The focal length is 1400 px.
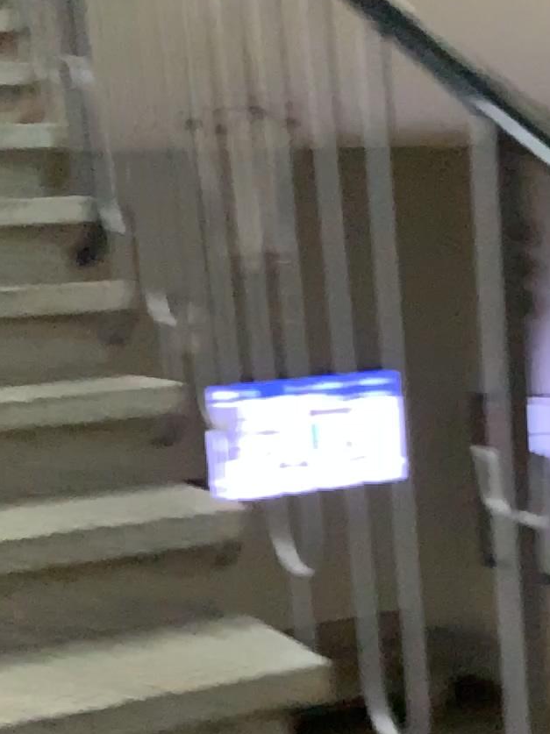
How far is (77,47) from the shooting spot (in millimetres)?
2911

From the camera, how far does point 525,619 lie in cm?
128

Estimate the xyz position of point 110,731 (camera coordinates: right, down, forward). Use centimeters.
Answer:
(-19, 43, 163)

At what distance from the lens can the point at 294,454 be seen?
5.74 feet

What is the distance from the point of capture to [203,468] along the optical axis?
1912 millimetres

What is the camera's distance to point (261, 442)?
1802mm

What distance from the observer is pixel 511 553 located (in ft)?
4.14

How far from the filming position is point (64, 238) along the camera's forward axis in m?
2.74

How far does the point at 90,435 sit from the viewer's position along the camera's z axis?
2238 mm

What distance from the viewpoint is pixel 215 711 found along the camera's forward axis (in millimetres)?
1668
